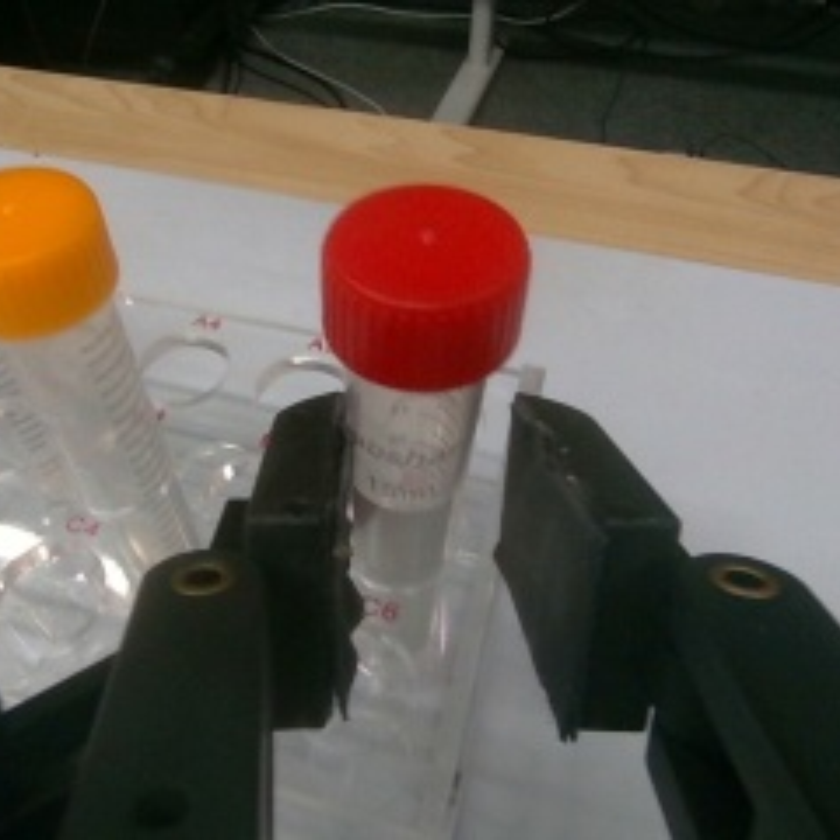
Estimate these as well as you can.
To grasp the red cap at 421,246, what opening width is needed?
0.6 in
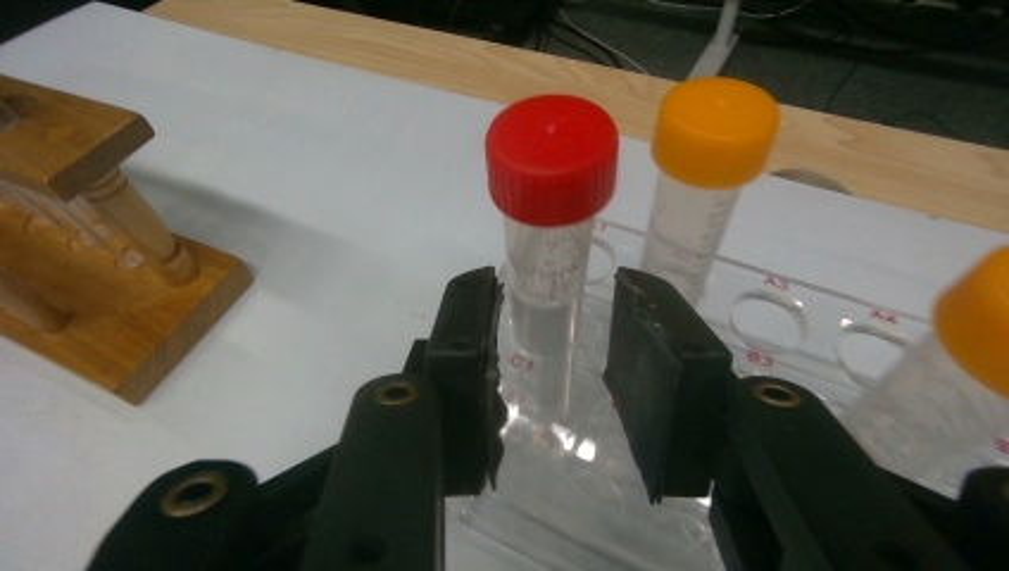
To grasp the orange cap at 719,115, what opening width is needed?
0.7 in
